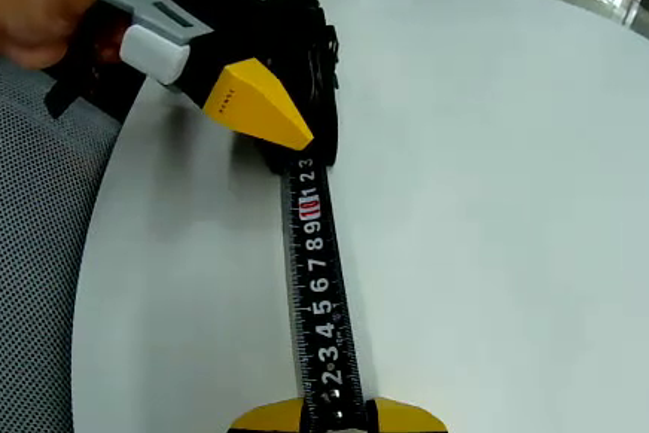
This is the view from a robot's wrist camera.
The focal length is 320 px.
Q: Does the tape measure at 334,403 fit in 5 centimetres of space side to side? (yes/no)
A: Yes.
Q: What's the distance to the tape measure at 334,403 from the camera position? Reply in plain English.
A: The depth of the tape measure at 334,403 is 4.0 inches.
